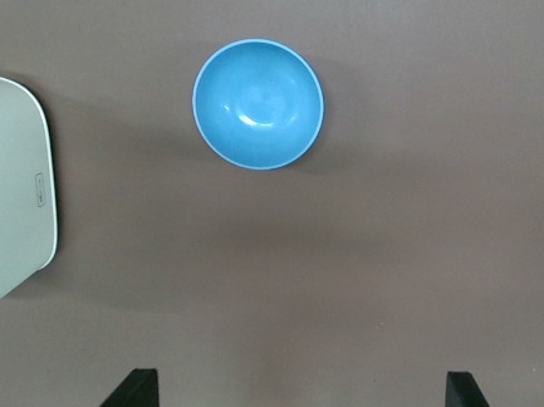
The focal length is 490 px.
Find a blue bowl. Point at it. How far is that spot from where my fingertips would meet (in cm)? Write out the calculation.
Where the fingertips would meet: at (305, 381), depth ~ 16.4 cm
Blue bowl: at (258, 98), depth ~ 54.4 cm
Forward = object depth - fingertip depth = 54.4 - 16.4 = 38.0 cm
Right of the fingertips ~ -7.6 cm
Down from the fingertips ~ -17.3 cm
Distance = sqrt(forward**2 + right**2 + down**2) = sqrt(38.0**2 + (-7.6)**2 + (-17.3)**2) = 42.4 cm
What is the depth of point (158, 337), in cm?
64.4
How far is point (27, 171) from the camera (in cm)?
50.8
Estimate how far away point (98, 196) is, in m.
0.583
